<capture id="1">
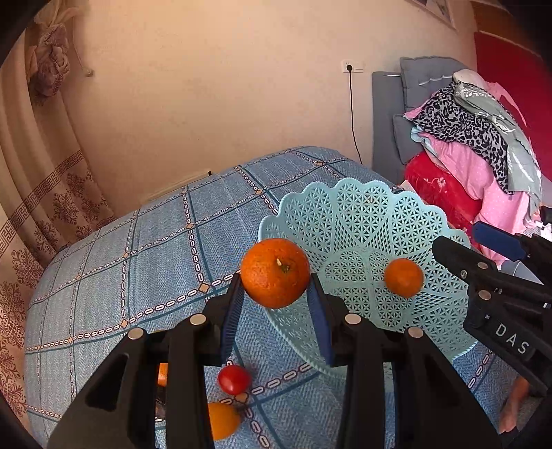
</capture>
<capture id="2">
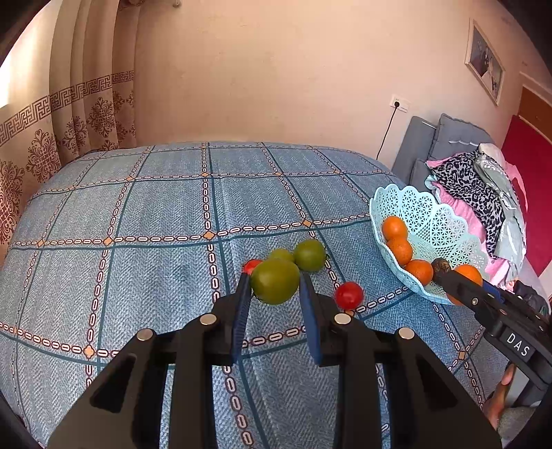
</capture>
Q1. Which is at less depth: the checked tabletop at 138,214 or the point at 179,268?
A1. the point at 179,268

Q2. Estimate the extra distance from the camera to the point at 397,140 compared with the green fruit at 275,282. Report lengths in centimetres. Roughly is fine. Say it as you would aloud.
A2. one hundred fifteen centimetres

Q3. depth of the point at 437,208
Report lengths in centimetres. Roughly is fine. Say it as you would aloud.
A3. twenty-nine centimetres

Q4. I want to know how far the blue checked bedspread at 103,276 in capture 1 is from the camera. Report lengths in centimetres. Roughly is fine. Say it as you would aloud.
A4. twenty-six centimetres

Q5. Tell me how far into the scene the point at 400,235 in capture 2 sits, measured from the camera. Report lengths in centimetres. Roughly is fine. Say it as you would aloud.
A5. twenty-five centimetres

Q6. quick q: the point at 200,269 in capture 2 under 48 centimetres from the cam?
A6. yep

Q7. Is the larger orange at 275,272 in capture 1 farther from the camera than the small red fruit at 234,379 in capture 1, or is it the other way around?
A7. the small red fruit

